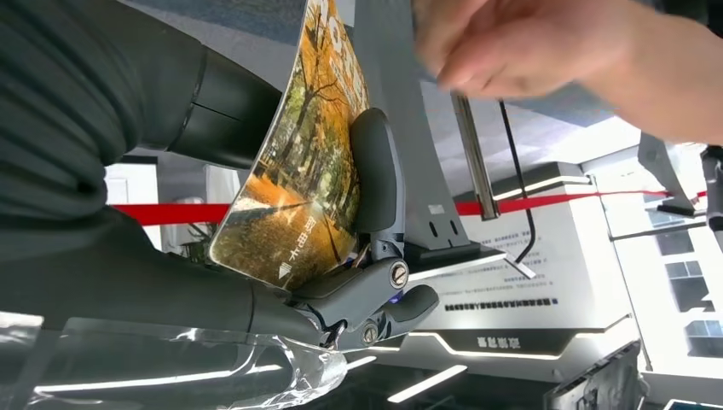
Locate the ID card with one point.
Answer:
(293,183)

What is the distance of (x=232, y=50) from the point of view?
1664 mm
